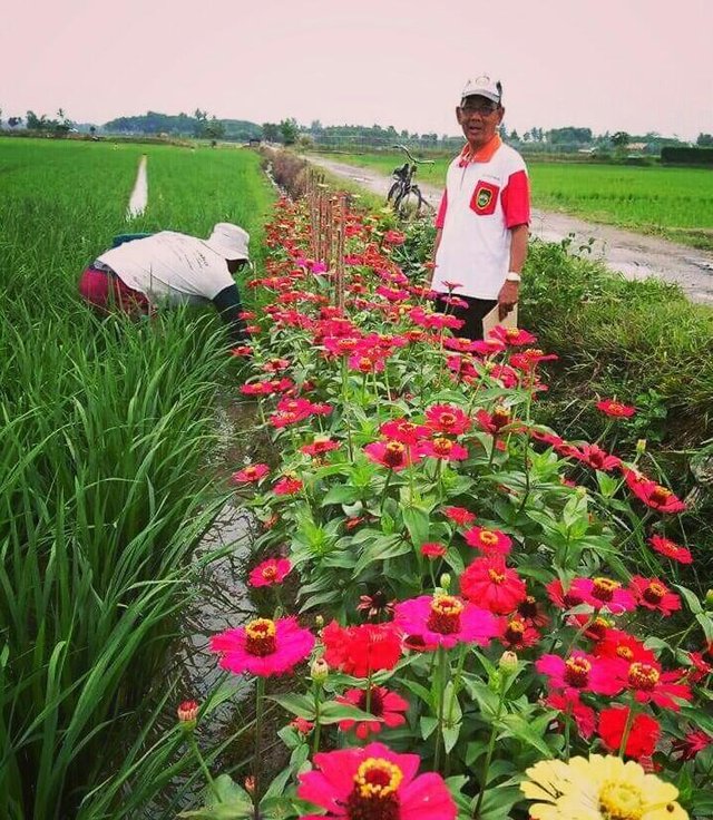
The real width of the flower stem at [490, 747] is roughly 5 mm.
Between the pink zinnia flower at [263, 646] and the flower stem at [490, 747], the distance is 192 mm.
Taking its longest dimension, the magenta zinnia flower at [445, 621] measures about 77 mm.
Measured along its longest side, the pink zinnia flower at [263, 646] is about 77 mm.
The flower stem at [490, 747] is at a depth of 821 mm.
